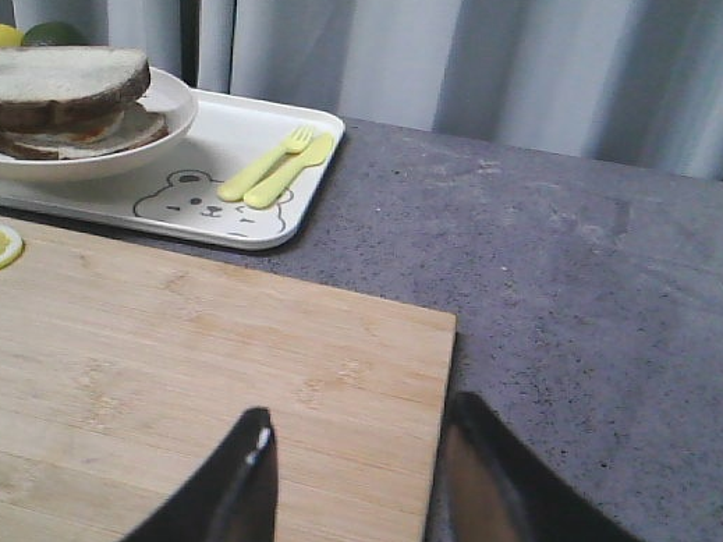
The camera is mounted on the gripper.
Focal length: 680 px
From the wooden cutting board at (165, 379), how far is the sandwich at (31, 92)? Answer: About 24.2 centimeters.
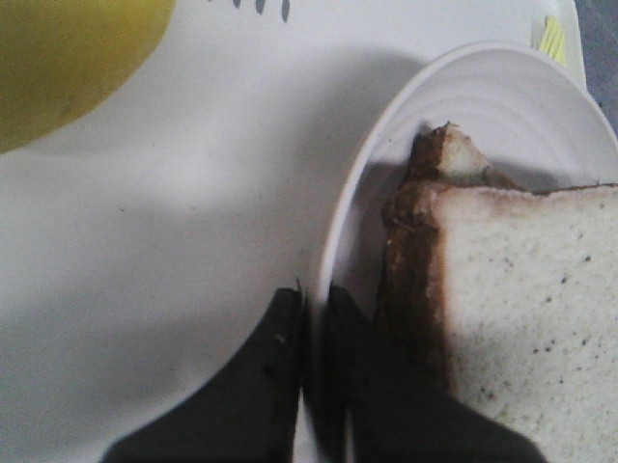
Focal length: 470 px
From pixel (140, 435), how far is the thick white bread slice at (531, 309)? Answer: About 11.4 centimeters.
